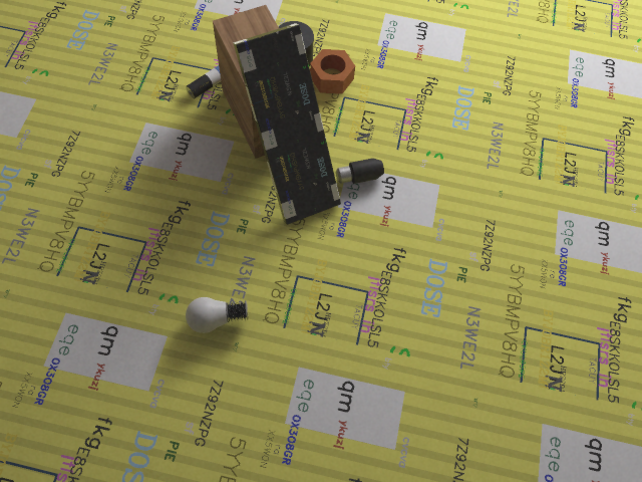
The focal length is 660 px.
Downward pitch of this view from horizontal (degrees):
64
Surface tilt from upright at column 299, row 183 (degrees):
37
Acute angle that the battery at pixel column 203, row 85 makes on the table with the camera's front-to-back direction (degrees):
43
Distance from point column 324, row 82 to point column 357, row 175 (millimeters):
109
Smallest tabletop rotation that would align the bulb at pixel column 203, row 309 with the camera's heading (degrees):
77
